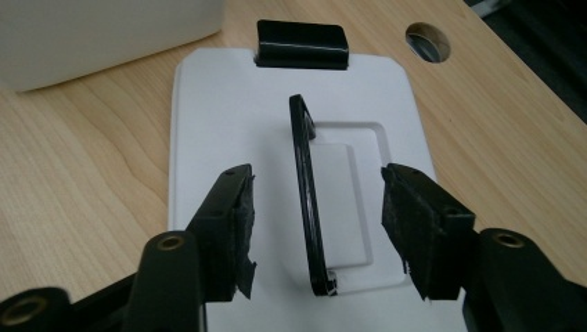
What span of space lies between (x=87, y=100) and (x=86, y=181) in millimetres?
59

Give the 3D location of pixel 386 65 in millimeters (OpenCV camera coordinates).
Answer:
(73, -78, 233)

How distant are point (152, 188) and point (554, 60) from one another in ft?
5.726

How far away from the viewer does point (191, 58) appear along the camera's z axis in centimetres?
20.2

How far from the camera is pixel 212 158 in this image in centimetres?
18.2

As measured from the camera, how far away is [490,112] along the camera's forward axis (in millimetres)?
277

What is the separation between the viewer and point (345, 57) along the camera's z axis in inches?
8.58

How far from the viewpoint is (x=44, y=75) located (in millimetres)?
184

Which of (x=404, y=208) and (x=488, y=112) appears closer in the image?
(x=404, y=208)

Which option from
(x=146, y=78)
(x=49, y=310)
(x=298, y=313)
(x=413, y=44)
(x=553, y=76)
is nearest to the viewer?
(x=49, y=310)

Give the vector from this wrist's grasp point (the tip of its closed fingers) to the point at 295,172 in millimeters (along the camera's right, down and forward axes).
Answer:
(-7, -2, 77)

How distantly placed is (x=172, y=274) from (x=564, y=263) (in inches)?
11.89

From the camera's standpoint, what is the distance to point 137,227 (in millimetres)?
185

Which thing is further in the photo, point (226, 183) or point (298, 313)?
point (298, 313)

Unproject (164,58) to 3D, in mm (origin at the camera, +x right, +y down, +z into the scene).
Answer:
(-98, -82, 229)

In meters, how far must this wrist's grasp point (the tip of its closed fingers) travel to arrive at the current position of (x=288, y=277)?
0.078

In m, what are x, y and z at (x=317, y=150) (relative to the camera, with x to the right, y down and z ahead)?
(0.016, -0.010, 0.200)

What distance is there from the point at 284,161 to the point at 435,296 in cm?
12.7

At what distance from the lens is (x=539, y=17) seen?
140.7cm

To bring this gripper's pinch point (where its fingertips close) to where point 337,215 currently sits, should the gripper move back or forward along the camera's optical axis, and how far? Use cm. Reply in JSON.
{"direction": "forward", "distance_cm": 7.7}

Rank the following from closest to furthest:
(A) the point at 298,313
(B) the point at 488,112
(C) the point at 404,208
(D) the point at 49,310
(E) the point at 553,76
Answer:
1. (D) the point at 49,310
2. (C) the point at 404,208
3. (A) the point at 298,313
4. (B) the point at 488,112
5. (E) the point at 553,76

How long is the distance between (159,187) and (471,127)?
260 millimetres

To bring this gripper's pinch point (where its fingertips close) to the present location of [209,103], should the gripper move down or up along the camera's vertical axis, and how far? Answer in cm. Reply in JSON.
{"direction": "up", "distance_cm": 4.7}

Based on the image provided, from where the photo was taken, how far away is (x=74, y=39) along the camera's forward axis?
0.172 metres

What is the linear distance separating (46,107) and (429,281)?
24.3cm

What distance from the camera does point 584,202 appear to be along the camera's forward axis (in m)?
0.263
